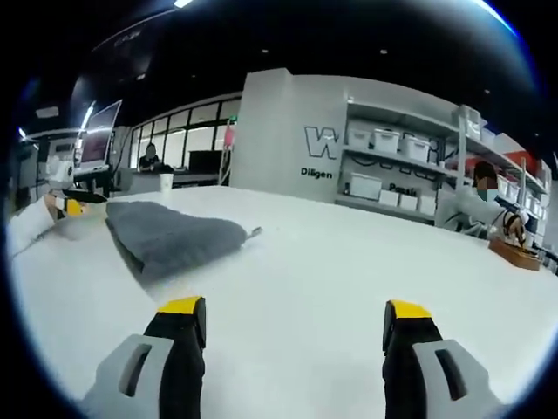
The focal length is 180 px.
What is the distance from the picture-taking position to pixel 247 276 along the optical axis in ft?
0.730

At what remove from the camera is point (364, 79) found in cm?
206.4

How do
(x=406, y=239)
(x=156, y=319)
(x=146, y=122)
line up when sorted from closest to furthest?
(x=156, y=319) < (x=406, y=239) < (x=146, y=122)

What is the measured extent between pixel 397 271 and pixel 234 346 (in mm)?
283

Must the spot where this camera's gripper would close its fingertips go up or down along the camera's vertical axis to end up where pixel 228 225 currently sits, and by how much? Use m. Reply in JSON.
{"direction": "up", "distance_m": 0.044}

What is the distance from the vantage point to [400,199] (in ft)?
6.408

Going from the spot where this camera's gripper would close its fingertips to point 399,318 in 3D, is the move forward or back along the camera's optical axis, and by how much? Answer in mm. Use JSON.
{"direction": "back", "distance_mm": 56}

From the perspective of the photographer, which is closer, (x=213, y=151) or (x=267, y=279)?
(x=267, y=279)

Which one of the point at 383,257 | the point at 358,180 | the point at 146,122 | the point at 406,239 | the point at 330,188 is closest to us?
the point at 383,257

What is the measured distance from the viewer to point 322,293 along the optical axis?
205mm

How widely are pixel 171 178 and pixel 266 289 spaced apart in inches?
30.96

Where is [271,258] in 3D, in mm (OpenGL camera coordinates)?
(-27, -63, -280)

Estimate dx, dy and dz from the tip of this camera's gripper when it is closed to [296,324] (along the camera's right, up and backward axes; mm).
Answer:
(-4, -43, -25)

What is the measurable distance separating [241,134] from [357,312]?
9.865 ft

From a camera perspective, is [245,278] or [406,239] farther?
[406,239]

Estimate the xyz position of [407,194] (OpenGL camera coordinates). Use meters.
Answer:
(1.677, 0.340, -2.225)

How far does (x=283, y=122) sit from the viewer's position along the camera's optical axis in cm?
255.0

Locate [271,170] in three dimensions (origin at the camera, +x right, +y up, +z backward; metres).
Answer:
(-0.263, 0.712, -2.705)

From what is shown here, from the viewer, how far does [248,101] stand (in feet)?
8.289

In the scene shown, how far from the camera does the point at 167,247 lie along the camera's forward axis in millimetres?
189

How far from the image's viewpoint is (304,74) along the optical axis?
2301mm

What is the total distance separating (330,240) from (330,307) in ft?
0.760

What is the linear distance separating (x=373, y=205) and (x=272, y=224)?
1.807 metres

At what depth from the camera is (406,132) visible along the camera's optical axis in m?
2.026

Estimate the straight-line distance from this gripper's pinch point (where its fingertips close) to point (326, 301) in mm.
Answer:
80

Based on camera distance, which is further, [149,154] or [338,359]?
[149,154]
